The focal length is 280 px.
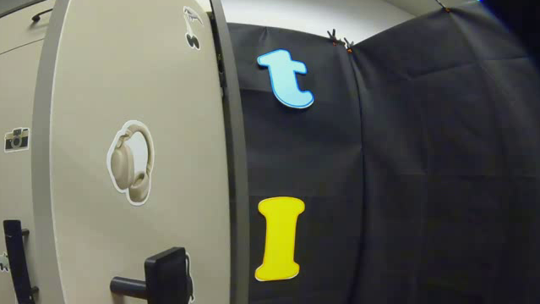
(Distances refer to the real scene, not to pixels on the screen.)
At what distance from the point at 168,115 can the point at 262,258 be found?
351 millimetres

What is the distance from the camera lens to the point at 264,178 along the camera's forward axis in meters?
0.449

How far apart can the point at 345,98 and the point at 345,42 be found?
7.43 inches

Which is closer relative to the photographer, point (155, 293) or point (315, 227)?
point (155, 293)

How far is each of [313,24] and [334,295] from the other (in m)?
0.684

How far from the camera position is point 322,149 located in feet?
1.665

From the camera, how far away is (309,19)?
2.061ft

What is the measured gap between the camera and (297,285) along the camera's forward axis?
17.22 inches

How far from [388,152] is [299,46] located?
0.293m

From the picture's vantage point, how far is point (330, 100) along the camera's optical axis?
53.7 cm

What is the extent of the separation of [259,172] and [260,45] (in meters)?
0.289

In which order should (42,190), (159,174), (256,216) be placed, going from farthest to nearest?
(256,216) → (159,174) → (42,190)

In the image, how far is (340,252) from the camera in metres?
0.486

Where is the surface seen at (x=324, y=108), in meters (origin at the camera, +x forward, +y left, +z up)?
(0.527, -0.112, 0.098)

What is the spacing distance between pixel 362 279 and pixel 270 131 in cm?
36.6

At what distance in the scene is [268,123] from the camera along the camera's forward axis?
1.547 ft

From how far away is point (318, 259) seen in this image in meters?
0.463

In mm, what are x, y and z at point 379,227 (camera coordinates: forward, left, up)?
(477, -221, -143)

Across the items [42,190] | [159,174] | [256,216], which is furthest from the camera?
[256,216]

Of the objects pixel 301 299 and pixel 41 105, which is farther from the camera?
pixel 301 299

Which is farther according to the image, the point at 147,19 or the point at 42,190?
the point at 147,19

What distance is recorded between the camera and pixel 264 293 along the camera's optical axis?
41.0 centimetres

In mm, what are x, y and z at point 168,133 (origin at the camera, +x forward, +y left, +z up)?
(140, 54, 13)
